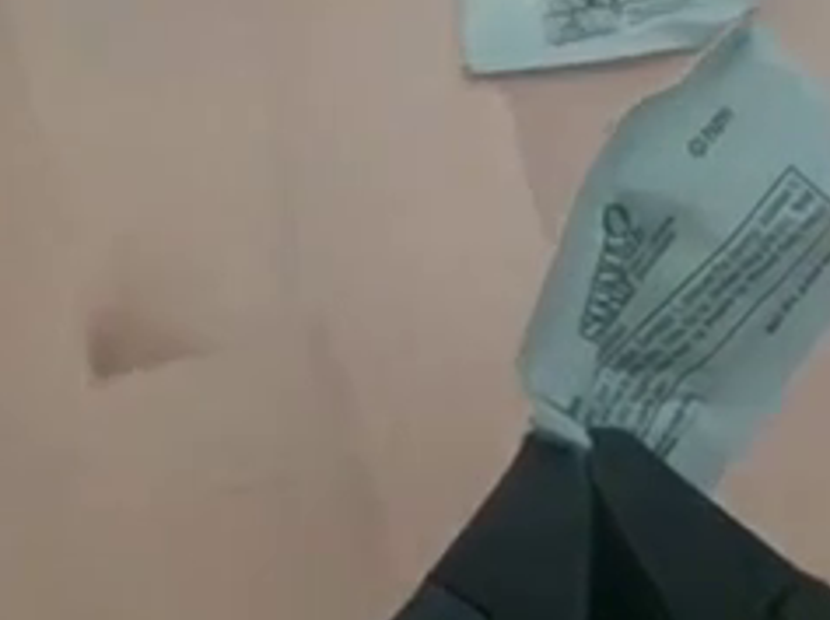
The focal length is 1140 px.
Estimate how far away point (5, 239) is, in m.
0.23
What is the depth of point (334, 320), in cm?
22.8
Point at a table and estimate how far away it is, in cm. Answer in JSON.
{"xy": [204, 211], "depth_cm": 23.1}
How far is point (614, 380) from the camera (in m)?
0.11
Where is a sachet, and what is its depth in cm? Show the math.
Pixel: (716, 253)
Edges: (585, 182), (813, 345)
Span in pixels = √((813 - 585)² + (345 - 182)²) = 280 px
Real span ≈ 2.7 cm
Distance = focal length × real span / span in pixels = 1140 × 2.7 / 280 = 11.0 cm
